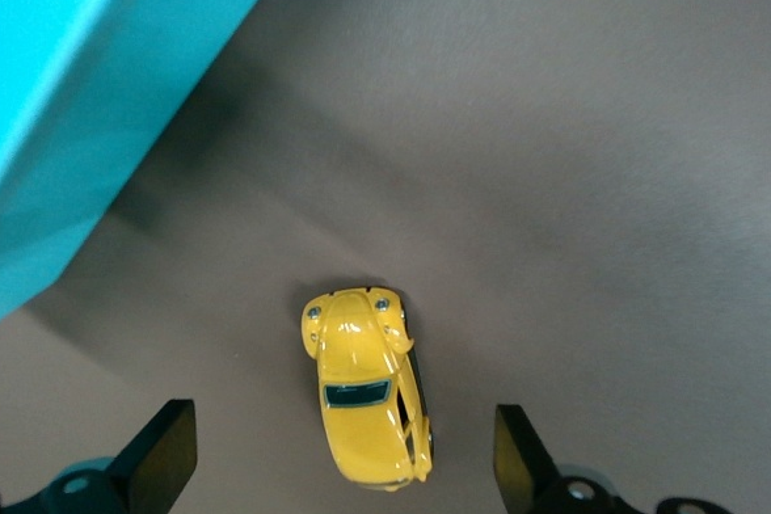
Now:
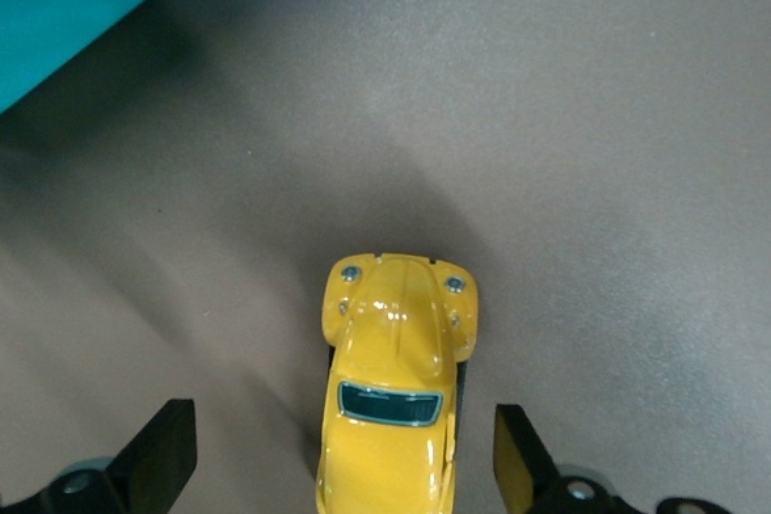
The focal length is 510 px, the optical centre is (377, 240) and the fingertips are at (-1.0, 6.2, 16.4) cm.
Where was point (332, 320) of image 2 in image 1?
[311, 346]
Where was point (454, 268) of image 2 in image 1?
[382, 291]
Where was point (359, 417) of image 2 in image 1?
[339, 406]
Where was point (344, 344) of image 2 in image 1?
[321, 359]
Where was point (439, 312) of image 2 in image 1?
[375, 326]
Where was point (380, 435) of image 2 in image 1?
[356, 415]
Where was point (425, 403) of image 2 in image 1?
[379, 387]
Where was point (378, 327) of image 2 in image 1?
[339, 343]
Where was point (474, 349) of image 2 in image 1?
[409, 341]
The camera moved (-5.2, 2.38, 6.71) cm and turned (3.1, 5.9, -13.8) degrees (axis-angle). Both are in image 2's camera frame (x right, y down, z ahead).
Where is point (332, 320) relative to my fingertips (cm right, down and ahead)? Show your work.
Match in image 1: (311, 346)
Lens distortion: small
Corrected for the turn = (311, 346) rotated by (-3.1, -5.9, 13.8) degrees = (228, 352)
Shift in x = 228 − 332 = -104 px
Pixels from centre = 228 − 377 = -149 px
Depth = (focal length × move right − pixels from centre × move ahead) ÷ shift = (510 × (-5.2) − (-149) × 6.71) ÷ (-104) = (-2652 − (-999.79)) ÷ (-104) = -1652.21 ÷ (-104) = 15.9 cm
Right of the camera = (x − centre x) × depth ÷ focal length = (332 − 377) × 15.9 ÷ 510 = -1.4 cm
Down from the camera = (y − centre y) × depth ÷ focal length = (320 − 240) × 15.9 ÷ 510 = 2.5 cm
From the fingertips = (right, down, depth) − fingertips = (-1.4, 2.5, 15.9) − (-1.0, 6.2, 16.4) = (-0.4, -3.7, -0.5) cm
Between the fingers? no
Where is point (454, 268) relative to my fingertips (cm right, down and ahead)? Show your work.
Match in image 1: (382, 291)
Lens distortion: small
Corrected for the turn = (382, 291) rotated by (-3.1, -5.9, 13.8) degrees = (314, 313)
Shift in x = 314 − 454 = -140 px
Pixels from centre = 314 − 377 = -63 px
Depth = (focal length × move right − pixels from centre × move ahead) ÷ shift = (510 × (-5.2) − (-63) × 6.71) ÷ (-140) = (-2652 − (-422.73)) ÷ (-140) = -2229.27 ÷ (-140) = 15.9 cm
Right of the camera = (x − centre x) × depth ÷ focal length = (454 − 377) × 15.9 ÷ 510 = 2.4 cm
Down from the camera = (y − centre y) × depth ÷ focal length = (268 − 240) × 15.9 ÷ 510 = 0.9 cm
From the fingertips = (right, down, depth) − fingertips = (2.4, 0.9, 15.9) − (-1.0, 6.2, 16.4) = (3.4, -5.3, -0.5) cm
Between the fingers? no
